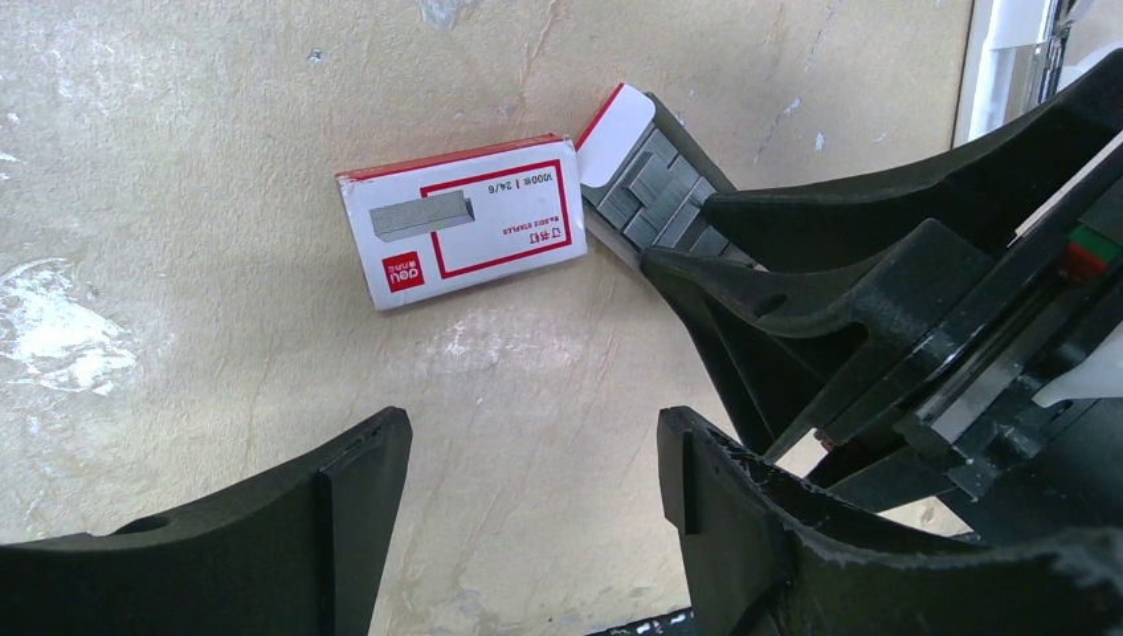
Taking its longest dimension, the box at x=465, y=217 measures about 6.7 cm.
Width-wise, the box at x=465, y=217 comes in at 3.8 cm.
In this image, the depth of the box at x=465, y=217 is roughly 16.5 cm.
